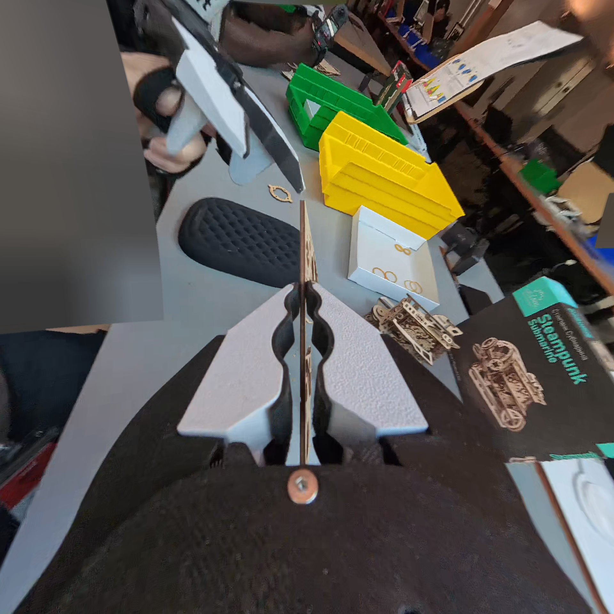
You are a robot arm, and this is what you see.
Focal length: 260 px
**Which has the lower depth value, the spot at pixel (35, 347) or the spot at pixel (355, 363)?**
the spot at pixel (355, 363)

**How far does the spot at pixel (254, 325) lie from the point of view of this shot? No need to be exact. Spell it out.**
four inches

**Length of the straight line joining the spot at pixel (35, 347) and the spot at pixel (355, 363)? No need to be exact. Spell it out.**
seventeen inches

**What's the length of the vector from the spot at pixel (179, 443) to the spot at pixel (254, 325)? No need to be exact. Spell it out.**
two inches

**What's the depth of the spot at pixel (381, 346) in this frame? No need to be exact. Spell it out.**
four inches

**Say the depth of the spot at pixel (370, 180). No need to be exact. Spell it out.**
nineteen inches

